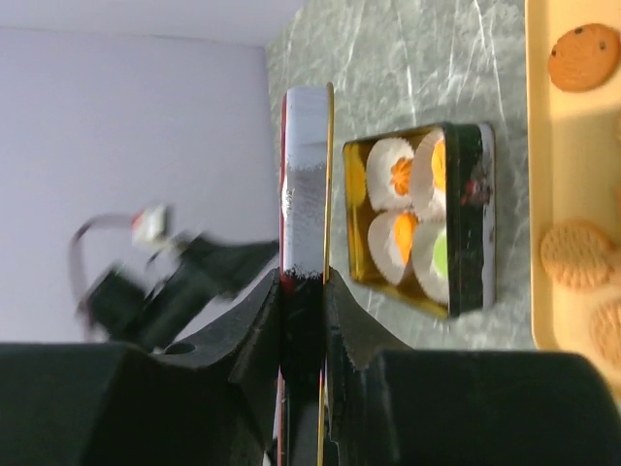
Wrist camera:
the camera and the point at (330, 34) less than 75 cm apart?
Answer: Yep.
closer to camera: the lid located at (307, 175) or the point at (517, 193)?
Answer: The lid located at (307, 175), by the look of it.
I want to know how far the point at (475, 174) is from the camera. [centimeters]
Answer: Close to 31.6 cm.
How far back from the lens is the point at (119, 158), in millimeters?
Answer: It's roughly 725 mm from the lens.
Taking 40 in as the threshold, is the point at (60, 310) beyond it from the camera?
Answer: Nope.
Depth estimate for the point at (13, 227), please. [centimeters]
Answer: The depth is 66.4 cm.
